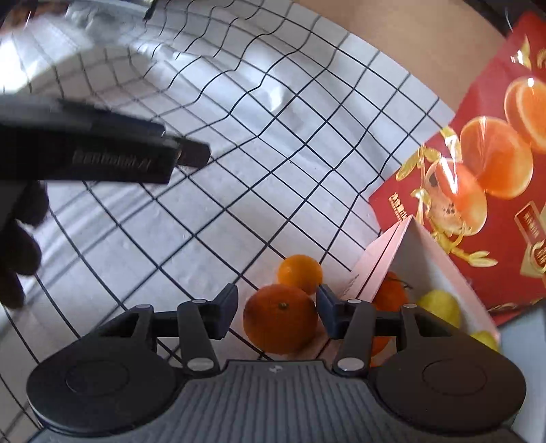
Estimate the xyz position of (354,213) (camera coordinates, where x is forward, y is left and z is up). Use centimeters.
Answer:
(28.9, -9.3, 2.0)

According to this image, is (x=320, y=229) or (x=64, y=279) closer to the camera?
(x=64, y=279)

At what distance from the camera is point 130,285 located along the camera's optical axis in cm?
14.9

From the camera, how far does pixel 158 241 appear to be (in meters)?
0.17

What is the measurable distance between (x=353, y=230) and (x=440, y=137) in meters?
0.15

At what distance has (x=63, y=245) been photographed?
0.14m

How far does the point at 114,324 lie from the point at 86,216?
0.440ft

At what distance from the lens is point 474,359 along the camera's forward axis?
0.05m

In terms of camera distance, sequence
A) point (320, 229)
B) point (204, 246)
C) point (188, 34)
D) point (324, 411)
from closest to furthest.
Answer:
point (324, 411), point (204, 246), point (320, 229), point (188, 34)

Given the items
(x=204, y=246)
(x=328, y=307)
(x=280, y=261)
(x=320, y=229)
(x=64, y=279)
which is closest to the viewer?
(x=328, y=307)

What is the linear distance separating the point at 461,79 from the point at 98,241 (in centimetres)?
40.6

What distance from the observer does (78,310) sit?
0.402 feet

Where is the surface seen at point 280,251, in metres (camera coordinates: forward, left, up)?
(0.217, -0.004, -0.018)

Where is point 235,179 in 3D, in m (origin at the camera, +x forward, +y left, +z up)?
(0.240, 0.038, 0.049)

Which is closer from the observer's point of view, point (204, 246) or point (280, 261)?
point (204, 246)

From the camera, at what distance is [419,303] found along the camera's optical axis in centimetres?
20.0

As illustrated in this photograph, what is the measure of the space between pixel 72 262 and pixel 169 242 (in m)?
0.08

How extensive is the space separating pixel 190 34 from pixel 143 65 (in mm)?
87

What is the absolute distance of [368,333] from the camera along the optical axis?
2.79 inches

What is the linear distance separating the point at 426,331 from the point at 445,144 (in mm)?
229

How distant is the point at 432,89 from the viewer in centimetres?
23.3

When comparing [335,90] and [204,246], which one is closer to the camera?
[204,246]

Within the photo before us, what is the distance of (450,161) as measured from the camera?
210 millimetres
